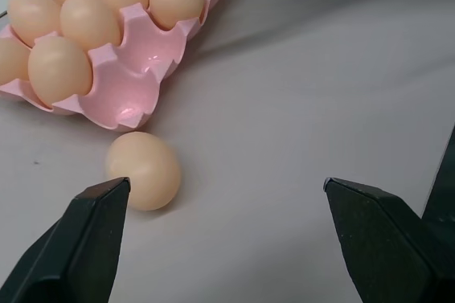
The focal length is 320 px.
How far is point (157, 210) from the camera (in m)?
0.179
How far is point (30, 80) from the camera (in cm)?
19.5
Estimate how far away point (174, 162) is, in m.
0.169
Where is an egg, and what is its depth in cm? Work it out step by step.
Position in the image: (139, 157)
Edges: (121, 136), (168, 202)
Apparent size = sqrt((168 - 121)^2 + (202 - 136)^2) = 81 px
Real size: about 4.3 cm
Distance from the camera = focal length * real size / apparent size = 320 * 4.3 / 81 = 17.0 cm
